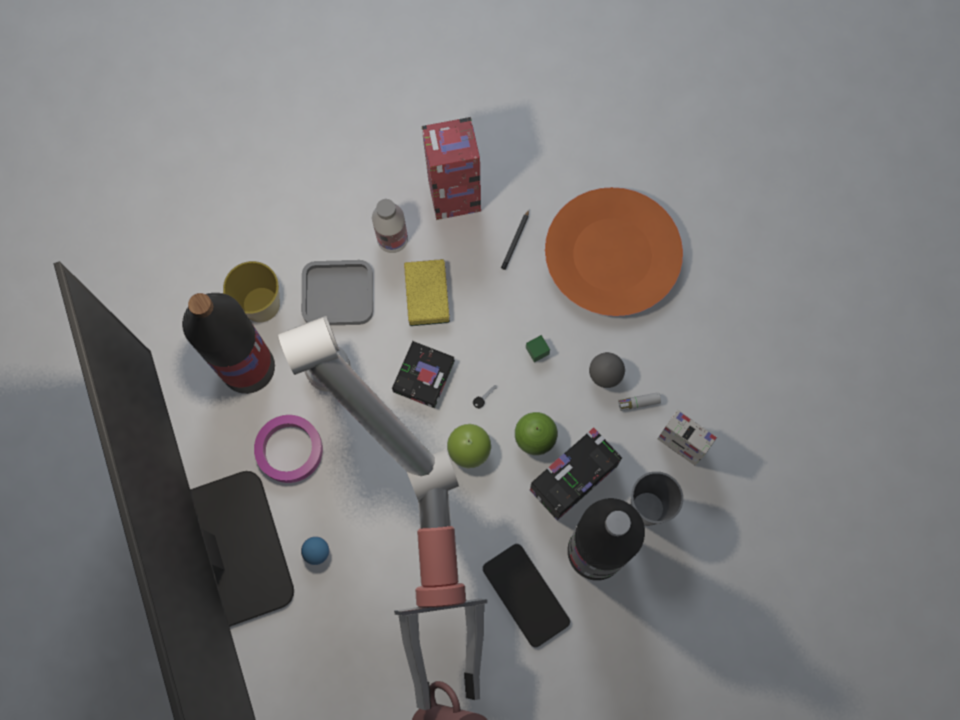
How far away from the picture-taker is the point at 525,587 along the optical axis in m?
1.68

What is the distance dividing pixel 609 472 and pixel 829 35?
34.62 inches

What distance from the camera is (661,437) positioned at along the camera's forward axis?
172.7 cm

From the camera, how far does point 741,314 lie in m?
1.81

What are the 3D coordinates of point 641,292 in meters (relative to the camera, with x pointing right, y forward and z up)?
(0.262, 1.809, 0.109)

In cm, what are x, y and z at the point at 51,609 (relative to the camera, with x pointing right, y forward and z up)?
(-64.8, 168.6, -37.7)

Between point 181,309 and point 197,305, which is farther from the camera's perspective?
point 181,309

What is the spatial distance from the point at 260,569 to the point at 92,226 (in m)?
0.65

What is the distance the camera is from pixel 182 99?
6.323 ft

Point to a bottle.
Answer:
(228, 342)

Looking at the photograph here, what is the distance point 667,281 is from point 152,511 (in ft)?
2.94

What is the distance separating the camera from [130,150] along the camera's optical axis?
1.90 meters

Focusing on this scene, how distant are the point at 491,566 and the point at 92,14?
119.7 cm

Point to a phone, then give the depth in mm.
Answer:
[526, 595], 1677 mm

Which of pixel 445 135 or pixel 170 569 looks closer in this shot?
pixel 170 569

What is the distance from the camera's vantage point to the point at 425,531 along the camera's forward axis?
149.8 centimetres

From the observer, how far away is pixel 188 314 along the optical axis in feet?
5.04

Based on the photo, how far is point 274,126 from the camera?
191.1cm
